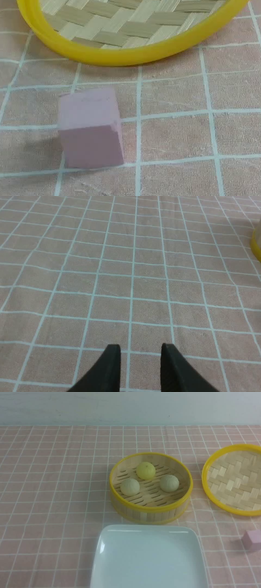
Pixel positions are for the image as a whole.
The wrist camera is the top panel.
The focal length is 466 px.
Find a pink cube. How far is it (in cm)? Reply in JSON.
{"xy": [90, 127], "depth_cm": 26.5}
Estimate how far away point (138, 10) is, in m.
0.398
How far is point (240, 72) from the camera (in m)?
0.343
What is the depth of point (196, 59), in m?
0.360
